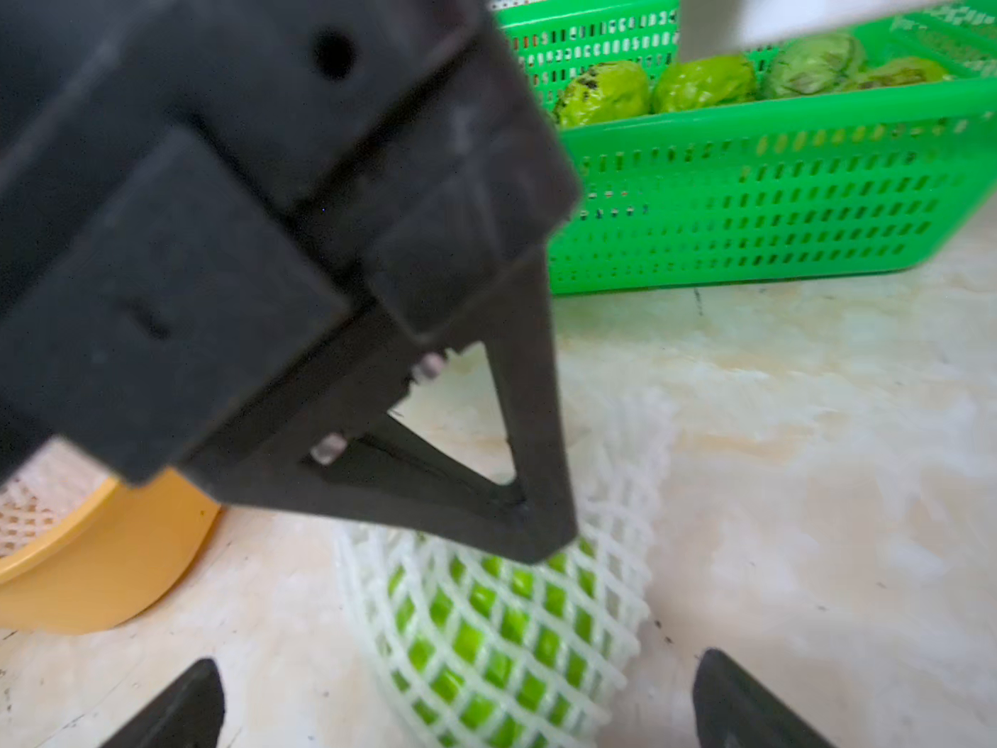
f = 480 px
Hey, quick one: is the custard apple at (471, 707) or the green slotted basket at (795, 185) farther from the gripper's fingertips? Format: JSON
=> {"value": "green slotted basket"}
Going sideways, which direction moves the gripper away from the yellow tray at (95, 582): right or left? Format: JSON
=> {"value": "right"}
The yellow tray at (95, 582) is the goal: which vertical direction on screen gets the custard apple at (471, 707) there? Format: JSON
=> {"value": "up"}
